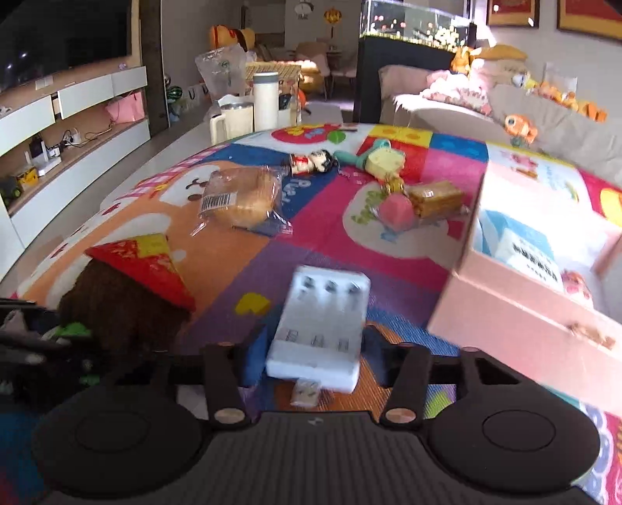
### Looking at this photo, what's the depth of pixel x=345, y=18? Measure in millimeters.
Its depth is about 3688mm.

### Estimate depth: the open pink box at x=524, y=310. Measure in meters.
About 0.121m from the camera.

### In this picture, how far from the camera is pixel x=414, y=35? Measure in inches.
About 68.3in from the camera.

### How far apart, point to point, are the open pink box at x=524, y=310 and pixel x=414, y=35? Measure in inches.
I get 101.8in.

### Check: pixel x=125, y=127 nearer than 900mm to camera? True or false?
False.

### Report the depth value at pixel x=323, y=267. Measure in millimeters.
Roughly 220mm from the viewpoint.

